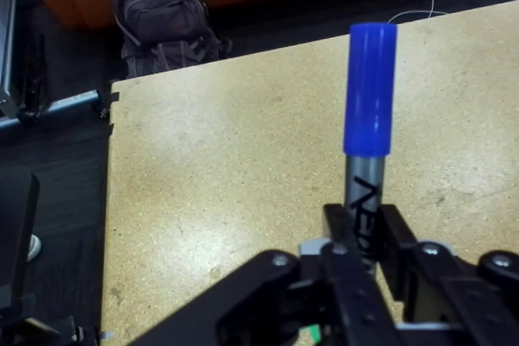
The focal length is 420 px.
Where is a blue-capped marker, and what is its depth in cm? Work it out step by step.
Position in the image: (372, 36)
Opposite edges: (343, 146), (389, 148)
Size in the image = sqrt((389 - 343)^2 + (148 - 146)^2) = 46 px
Actual size ≈ 1.8 cm
Distance = focal length * actual size / size in the image = 420 * 1.8 / 46 = 16.4 cm
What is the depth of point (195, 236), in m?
0.414
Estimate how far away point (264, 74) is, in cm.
55.6
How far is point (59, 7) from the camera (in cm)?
159.9
